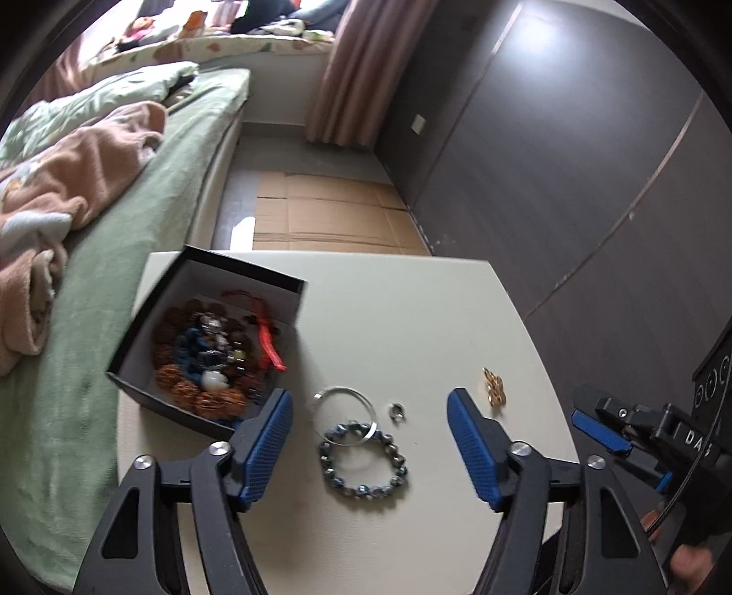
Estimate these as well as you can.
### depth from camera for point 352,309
About 265 mm.

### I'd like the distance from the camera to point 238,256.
About 257 mm.

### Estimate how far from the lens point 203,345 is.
About 169 mm.

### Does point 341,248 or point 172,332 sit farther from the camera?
Point 341,248.

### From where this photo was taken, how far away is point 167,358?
About 151 mm.

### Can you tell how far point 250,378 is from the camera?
About 170 mm.

